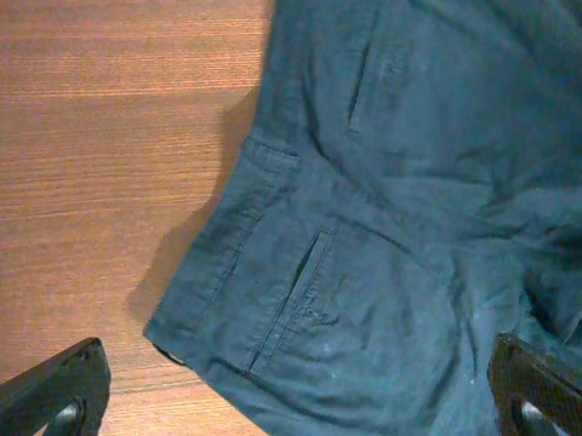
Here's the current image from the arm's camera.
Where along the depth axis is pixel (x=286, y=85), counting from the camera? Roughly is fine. 38 cm
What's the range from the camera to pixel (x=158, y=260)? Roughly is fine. 36 cm
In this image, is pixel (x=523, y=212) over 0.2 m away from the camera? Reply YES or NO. YES
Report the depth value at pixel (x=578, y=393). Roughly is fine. 6 cm
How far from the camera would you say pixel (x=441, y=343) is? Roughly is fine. 36 cm
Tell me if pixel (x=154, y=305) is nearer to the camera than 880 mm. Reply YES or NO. YES
